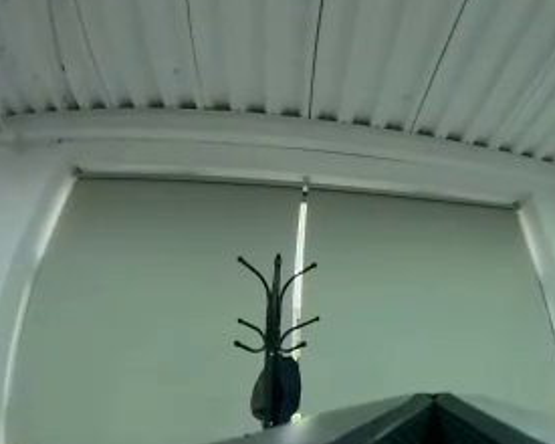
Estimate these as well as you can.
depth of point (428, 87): 168 centimeters
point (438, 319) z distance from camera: 155 centimeters
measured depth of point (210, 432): 142 centimeters
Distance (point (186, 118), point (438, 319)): 212 centimeters
